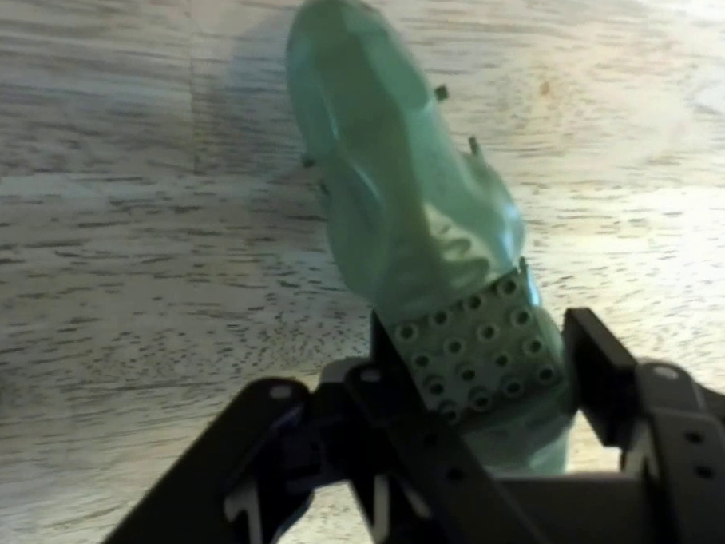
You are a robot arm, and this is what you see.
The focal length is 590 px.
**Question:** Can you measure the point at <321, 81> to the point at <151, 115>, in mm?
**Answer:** approx. 54 mm

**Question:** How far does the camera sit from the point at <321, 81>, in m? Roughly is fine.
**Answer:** approx. 0.12 m

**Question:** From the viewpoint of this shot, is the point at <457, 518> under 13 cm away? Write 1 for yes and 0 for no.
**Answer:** 1

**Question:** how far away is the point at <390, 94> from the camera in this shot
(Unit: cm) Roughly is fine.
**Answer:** approx. 12 cm

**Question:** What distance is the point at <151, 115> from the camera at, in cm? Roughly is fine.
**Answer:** approx. 15 cm

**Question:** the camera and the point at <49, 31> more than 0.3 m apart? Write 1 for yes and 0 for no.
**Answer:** 0

